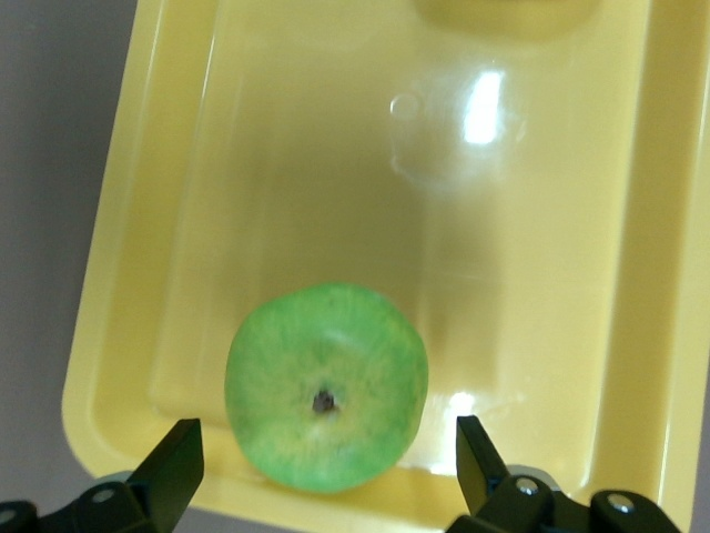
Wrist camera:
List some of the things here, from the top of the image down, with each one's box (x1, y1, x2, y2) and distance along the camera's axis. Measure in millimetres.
yellow plastic tray: [63, 0, 710, 532], 204 mm
green apple: [225, 283, 428, 493], 137 mm

